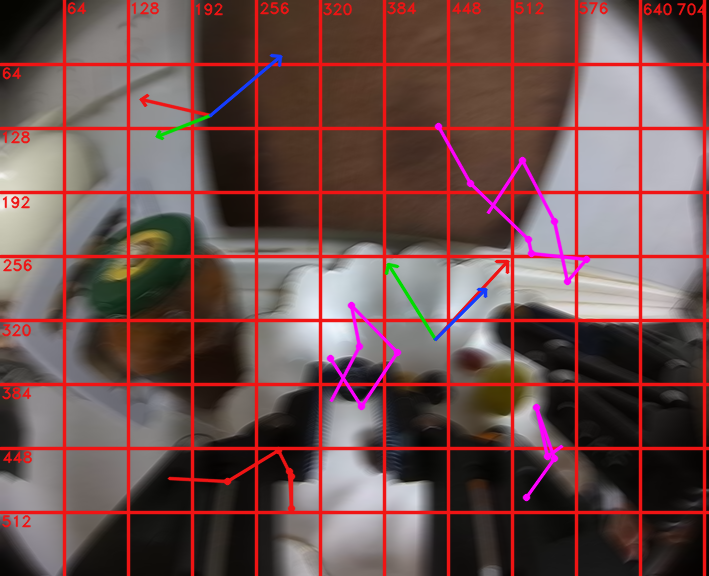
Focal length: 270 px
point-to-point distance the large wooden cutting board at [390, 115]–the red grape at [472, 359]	21.2 centimeters
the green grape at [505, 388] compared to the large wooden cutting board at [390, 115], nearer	the large wooden cutting board
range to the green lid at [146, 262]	11.4 centimeters
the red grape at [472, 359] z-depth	23.1 centimeters
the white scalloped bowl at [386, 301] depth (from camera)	25.9 centimeters
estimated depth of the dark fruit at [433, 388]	20.5 centimeters
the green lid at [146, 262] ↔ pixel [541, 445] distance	31.4 centimeters
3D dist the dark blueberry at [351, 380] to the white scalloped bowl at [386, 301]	15.1 centimeters
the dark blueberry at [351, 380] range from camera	11.5 centimeters
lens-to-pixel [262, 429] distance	7.4 centimeters
